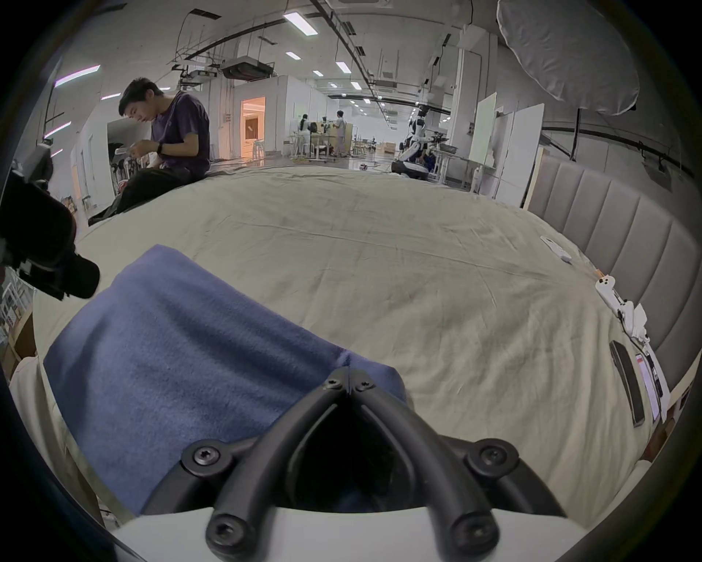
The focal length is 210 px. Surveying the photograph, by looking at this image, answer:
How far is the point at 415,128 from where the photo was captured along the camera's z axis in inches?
117.24

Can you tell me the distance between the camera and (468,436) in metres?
0.094

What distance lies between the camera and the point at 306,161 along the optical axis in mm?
4616

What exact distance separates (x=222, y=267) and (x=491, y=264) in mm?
372

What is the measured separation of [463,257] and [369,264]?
153 mm

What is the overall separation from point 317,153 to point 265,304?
5.876 metres

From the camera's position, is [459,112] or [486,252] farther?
[459,112]

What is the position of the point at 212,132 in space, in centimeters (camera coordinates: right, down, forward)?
(-459.6, -493.4, 466.3)

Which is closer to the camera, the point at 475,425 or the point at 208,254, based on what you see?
the point at 475,425

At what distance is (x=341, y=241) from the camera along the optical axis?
275 millimetres

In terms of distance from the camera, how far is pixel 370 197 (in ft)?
1.588

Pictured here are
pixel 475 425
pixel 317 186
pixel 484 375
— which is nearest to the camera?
pixel 475 425

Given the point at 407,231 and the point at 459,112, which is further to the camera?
the point at 459,112

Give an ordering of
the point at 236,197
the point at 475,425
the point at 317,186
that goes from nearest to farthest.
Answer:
the point at 475,425, the point at 236,197, the point at 317,186

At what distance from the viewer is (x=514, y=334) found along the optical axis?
0.166 m

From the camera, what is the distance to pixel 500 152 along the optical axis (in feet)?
8.125

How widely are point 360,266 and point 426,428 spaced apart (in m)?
0.189

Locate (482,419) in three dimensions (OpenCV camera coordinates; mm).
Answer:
(90, 95, 103)

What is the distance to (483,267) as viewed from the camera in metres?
0.267

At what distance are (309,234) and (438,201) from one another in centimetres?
44.6

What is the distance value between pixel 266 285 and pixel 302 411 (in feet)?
0.485

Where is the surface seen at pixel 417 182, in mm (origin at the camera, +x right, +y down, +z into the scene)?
(278, -417, 786)

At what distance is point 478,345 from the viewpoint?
15.5 centimetres
